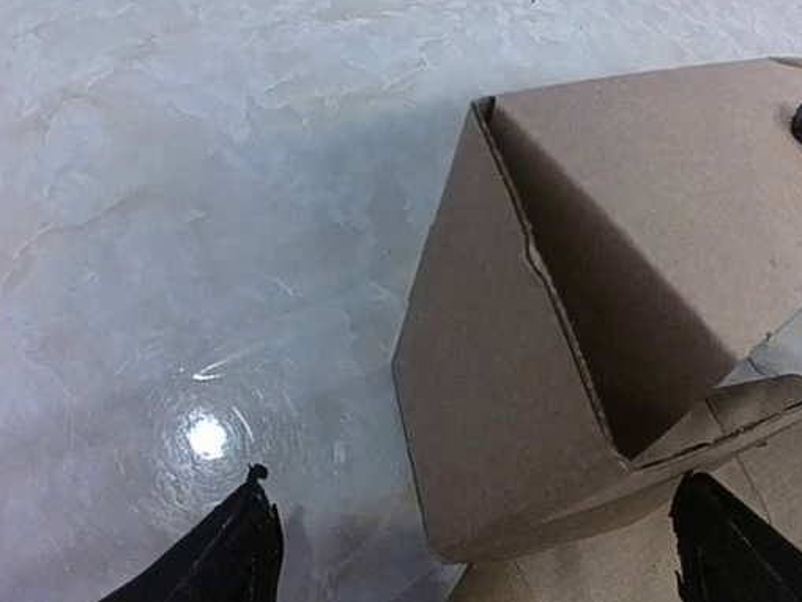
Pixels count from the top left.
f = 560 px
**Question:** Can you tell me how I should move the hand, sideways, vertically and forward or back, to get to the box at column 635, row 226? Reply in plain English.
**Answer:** I'd say 23 mm right, 54 mm up and 8 mm forward.

